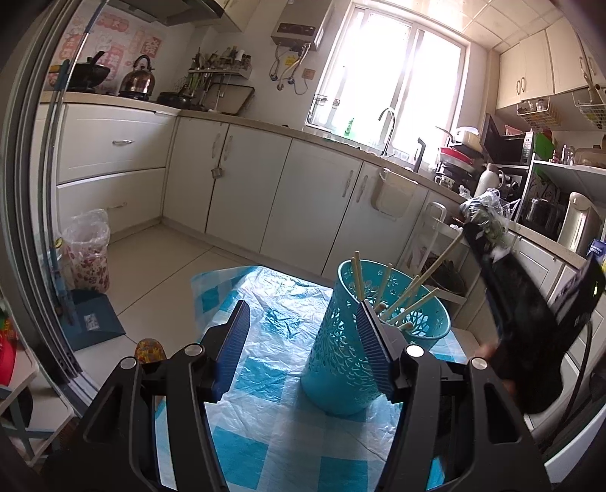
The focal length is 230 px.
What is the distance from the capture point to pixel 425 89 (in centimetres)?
133.1

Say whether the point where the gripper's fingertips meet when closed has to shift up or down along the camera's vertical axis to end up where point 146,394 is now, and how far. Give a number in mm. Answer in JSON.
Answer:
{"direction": "down", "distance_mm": 19}

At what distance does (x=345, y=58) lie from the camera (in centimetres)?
135.5

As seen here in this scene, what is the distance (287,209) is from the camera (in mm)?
1196

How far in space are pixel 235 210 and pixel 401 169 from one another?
899 millimetres

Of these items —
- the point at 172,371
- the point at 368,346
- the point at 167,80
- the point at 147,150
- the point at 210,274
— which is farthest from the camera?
the point at 167,80

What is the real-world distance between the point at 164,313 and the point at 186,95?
4.438 feet

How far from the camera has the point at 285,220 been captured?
1219 millimetres

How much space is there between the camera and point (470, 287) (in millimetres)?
934

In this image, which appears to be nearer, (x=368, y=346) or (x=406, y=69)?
(x=368, y=346)

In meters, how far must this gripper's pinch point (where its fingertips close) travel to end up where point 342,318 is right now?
0.076

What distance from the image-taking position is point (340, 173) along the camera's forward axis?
1.087 metres

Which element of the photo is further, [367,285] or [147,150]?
[147,150]

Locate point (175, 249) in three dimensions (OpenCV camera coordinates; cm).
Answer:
(-71.3, 2.0, 118.3)

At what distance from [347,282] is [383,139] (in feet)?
5.227

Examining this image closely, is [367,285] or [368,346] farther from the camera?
[367,285]

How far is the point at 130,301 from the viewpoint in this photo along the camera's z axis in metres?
0.737

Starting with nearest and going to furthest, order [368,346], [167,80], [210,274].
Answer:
[368,346], [210,274], [167,80]

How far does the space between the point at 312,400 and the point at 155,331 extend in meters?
0.703

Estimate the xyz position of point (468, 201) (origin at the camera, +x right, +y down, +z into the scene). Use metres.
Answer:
(0.779, -0.206, 0.870)

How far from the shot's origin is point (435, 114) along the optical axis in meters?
1.379

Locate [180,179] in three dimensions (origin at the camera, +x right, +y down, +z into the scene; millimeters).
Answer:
(-735, -401, 1239)

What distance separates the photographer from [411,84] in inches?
53.02

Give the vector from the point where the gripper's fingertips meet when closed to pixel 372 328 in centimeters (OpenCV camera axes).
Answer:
(3.2, 0.2, -3.4)

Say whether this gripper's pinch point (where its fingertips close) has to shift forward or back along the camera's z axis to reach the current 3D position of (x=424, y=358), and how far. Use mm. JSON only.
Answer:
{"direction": "back", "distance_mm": 62}

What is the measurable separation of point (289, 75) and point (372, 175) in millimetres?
1068

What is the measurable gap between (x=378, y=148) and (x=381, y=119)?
23.3 cm
